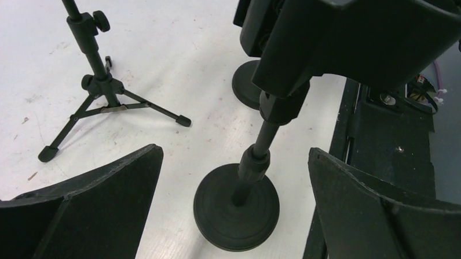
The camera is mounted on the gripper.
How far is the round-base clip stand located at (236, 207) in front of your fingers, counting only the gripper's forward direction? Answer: 3.5 centimeters
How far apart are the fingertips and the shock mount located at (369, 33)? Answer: 9.4 centimeters
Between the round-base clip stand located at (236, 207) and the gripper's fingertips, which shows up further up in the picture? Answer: the gripper's fingertips
